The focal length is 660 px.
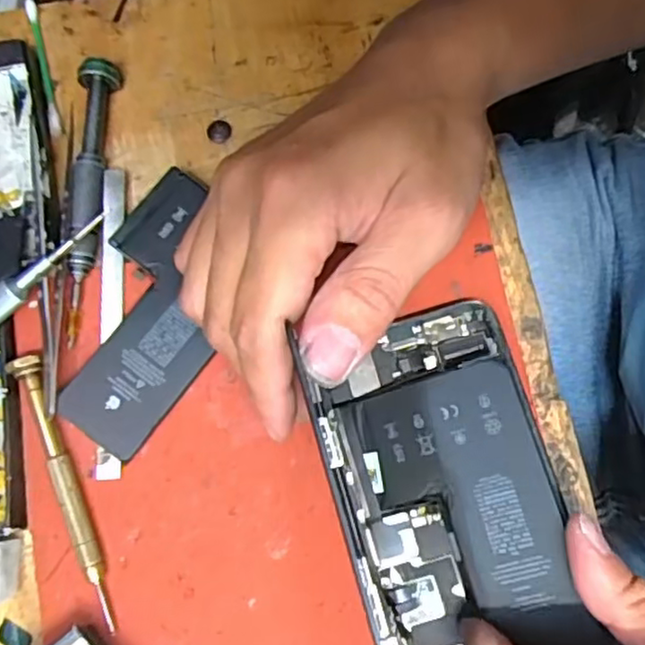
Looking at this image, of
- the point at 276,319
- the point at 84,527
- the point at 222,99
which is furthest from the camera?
the point at 222,99

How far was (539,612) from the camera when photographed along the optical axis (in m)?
0.228

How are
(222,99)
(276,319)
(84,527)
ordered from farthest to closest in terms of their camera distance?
(222,99)
(84,527)
(276,319)

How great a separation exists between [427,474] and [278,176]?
0.405ft

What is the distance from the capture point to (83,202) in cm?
27.8

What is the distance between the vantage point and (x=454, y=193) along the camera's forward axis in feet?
0.684

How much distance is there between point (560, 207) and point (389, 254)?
249 mm

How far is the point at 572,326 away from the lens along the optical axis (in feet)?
1.332

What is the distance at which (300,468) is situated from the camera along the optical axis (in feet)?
0.855

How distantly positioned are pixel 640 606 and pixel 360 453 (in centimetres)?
10.5

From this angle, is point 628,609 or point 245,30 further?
point 245,30

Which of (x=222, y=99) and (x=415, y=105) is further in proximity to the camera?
(x=222, y=99)

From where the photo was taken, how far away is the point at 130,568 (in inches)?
10.03

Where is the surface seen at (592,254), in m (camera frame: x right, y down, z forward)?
(0.165, -0.041, 0.404)

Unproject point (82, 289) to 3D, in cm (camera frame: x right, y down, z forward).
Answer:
(-10.1, -1.4, 27.9)

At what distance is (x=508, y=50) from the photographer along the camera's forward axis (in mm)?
244

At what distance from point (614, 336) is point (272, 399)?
0.281 metres

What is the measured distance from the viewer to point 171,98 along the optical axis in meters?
0.300

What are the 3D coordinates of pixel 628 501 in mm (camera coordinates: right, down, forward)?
(198, 116, 429)

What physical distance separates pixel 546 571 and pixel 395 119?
16.2cm

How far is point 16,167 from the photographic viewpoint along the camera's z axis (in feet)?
0.963

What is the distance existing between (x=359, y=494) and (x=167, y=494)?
2.98 inches

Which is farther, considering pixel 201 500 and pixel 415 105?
pixel 201 500
